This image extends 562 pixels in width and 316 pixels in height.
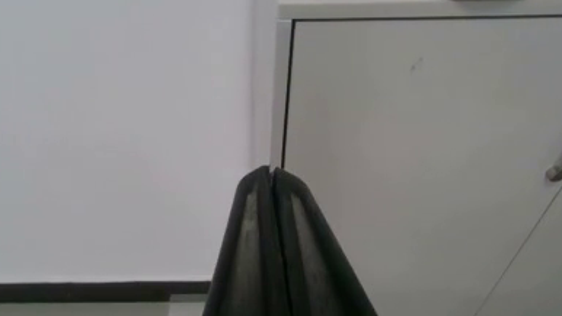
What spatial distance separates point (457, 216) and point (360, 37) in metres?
0.203

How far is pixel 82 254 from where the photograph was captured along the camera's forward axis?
76.7cm

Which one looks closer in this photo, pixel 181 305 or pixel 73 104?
pixel 73 104

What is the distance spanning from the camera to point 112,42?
1.807 feet

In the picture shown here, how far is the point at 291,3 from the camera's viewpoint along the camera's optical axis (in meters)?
0.278

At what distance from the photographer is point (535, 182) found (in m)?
0.402

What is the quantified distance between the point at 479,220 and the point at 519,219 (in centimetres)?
3.4

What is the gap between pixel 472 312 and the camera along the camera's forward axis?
527mm

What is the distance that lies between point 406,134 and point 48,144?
0.489 m

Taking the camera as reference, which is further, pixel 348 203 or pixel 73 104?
pixel 73 104

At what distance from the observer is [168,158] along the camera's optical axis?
25.89 inches

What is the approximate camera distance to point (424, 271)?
1.542ft

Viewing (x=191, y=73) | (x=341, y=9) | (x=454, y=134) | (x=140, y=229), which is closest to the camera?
(x=341, y=9)

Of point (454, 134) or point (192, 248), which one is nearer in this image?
point (454, 134)

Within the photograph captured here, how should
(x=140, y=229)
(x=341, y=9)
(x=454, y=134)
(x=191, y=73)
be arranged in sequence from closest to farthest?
(x=341, y=9)
(x=454, y=134)
(x=191, y=73)
(x=140, y=229)

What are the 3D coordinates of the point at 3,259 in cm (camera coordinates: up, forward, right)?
(-17.4, 75.8, -48.0)

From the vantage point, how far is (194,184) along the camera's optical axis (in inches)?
27.19

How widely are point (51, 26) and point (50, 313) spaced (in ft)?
1.817

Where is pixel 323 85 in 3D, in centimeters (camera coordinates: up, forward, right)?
(4.7, 31.7, 2.7)

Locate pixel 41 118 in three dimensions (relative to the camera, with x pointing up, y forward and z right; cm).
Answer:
(5.2, 59.8, -31.5)

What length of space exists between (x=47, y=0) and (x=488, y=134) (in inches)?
18.21

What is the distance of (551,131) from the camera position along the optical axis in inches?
14.53

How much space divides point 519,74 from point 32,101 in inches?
20.98
